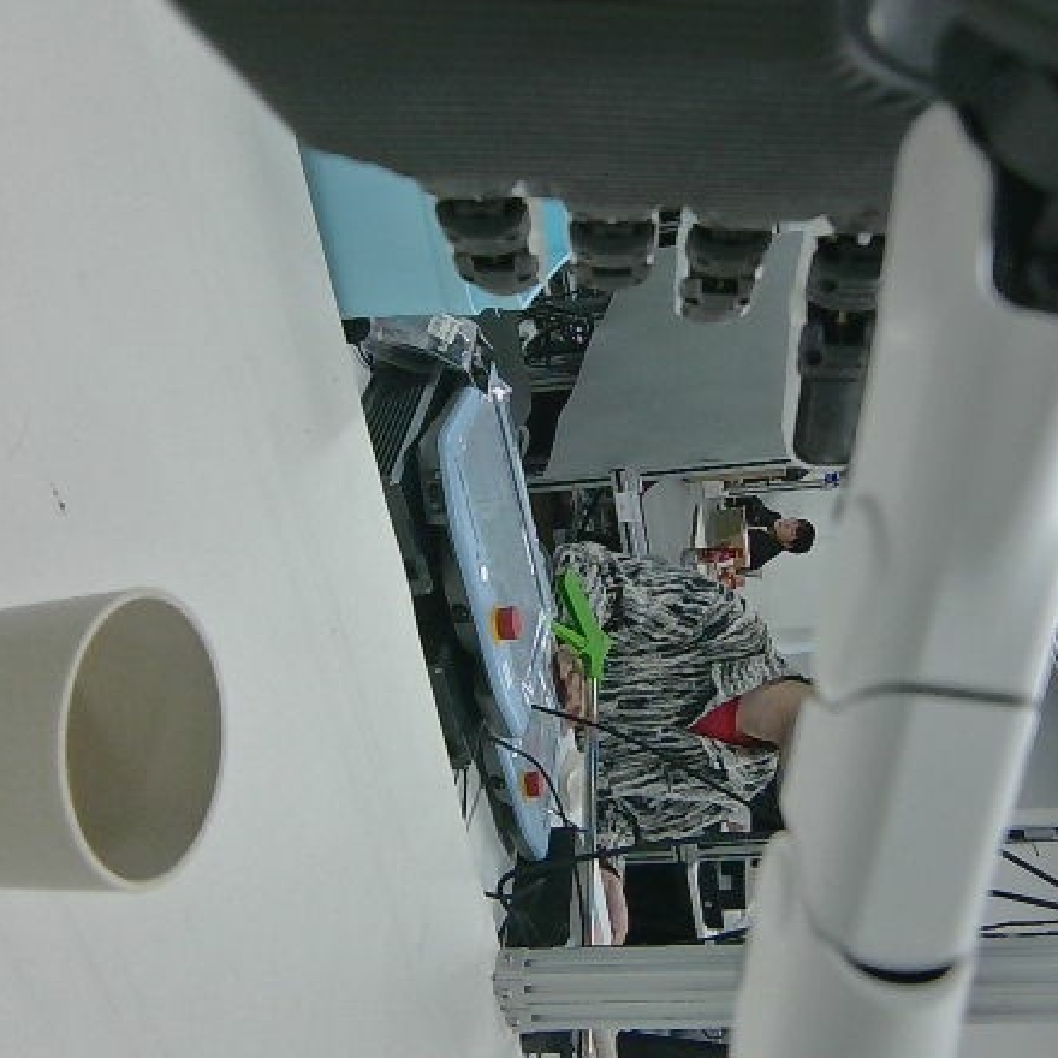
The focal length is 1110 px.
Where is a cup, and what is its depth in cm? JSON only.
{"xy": [34, 746], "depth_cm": 25.9}
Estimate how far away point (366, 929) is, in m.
0.677
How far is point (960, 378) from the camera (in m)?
0.088
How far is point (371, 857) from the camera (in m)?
0.691
